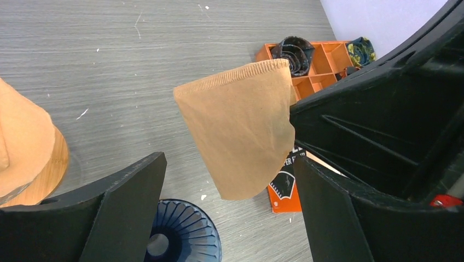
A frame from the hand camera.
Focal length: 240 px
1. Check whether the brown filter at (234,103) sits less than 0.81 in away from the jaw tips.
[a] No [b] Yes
a
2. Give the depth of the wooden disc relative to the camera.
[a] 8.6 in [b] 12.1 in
a
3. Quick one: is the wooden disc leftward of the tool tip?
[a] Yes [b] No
a
